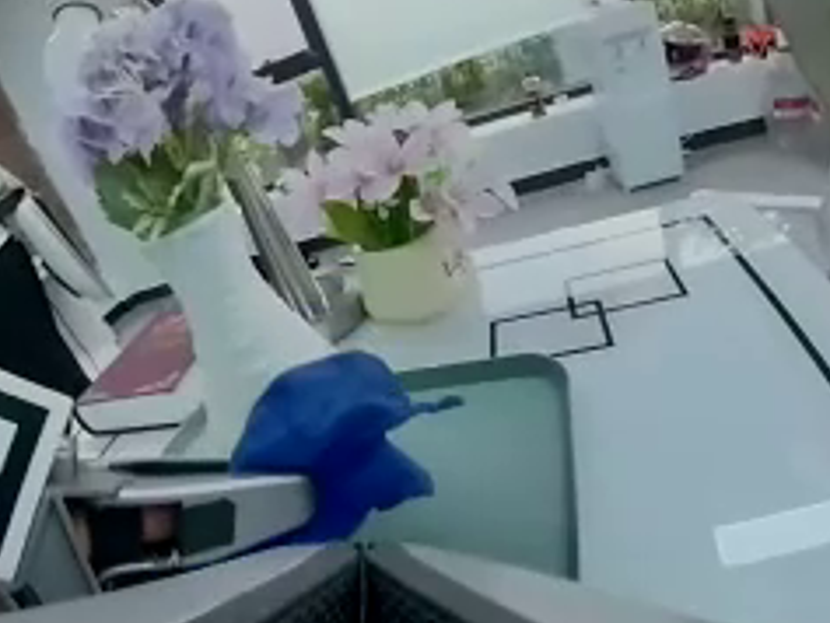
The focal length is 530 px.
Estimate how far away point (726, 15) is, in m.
2.392
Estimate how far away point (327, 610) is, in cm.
8.9
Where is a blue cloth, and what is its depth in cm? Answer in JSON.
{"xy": [323, 421], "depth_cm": 23.6}
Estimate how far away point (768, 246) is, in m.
0.414
